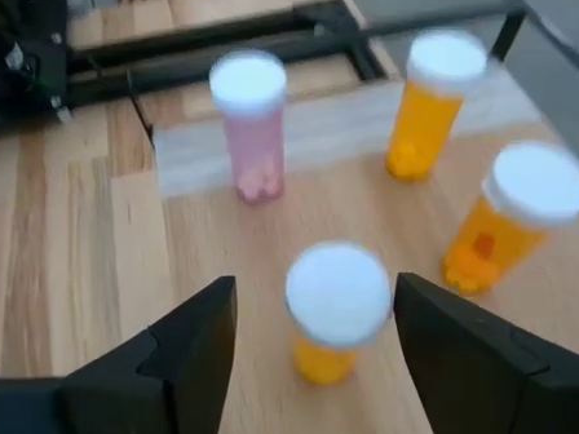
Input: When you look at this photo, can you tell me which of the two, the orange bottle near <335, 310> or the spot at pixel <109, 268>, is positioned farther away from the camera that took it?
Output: The spot at pixel <109, 268> sits farther back.
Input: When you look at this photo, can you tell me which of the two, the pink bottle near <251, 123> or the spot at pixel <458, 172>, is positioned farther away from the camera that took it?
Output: The spot at pixel <458, 172> sits farther back.
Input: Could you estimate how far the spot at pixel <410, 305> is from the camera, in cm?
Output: Roughly 9.5 cm from the viewpoint.
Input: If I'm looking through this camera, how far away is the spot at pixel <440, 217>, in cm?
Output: Estimated at 18.3 cm.
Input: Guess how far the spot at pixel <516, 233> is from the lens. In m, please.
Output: Estimated at 0.126 m.
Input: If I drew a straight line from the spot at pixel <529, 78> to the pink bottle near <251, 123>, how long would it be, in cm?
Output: Around 198.1 cm.
